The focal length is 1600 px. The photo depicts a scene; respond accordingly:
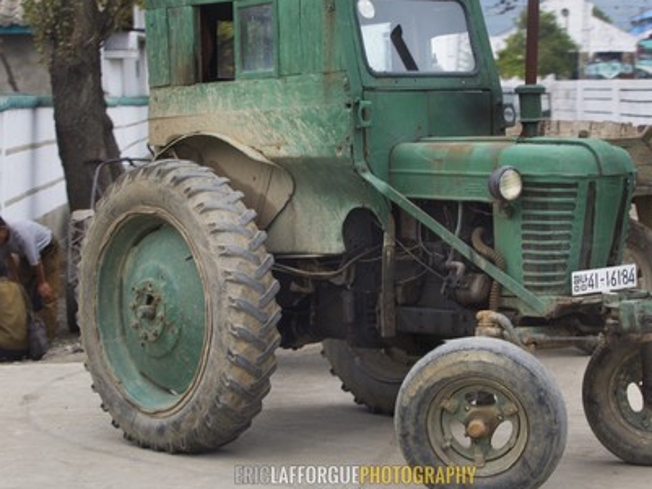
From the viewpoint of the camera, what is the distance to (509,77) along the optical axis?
67.1 metres

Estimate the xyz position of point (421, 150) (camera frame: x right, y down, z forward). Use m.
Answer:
(0.50, -0.50, 8.39)

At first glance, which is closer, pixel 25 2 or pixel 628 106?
pixel 25 2

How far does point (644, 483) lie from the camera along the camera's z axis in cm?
777

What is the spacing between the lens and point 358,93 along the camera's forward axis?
843 centimetres

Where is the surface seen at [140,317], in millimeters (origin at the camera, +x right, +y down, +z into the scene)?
(-1041, 411, 9022)

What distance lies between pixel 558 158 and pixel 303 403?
3279 mm

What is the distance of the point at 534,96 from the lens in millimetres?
8484

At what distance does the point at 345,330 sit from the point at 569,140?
5.84 feet

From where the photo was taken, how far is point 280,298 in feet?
30.1

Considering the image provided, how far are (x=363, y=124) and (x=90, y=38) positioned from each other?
825 cm

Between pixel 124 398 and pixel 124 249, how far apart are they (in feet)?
2.93

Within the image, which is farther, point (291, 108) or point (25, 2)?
point (25, 2)

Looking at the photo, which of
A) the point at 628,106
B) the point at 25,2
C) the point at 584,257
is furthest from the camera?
the point at 628,106

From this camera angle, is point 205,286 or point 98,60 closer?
point 205,286

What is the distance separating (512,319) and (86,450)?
8.20ft

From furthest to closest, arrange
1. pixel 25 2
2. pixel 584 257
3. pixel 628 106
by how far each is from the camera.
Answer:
pixel 628 106 → pixel 25 2 → pixel 584 257

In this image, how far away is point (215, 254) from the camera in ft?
27.1

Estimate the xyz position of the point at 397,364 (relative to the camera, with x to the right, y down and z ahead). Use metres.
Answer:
(0.44, 0.74, 9.87)

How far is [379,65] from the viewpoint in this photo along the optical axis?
8.64 meters

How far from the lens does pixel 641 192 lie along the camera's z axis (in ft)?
39.6

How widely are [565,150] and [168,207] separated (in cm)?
223

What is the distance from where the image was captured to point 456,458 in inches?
295
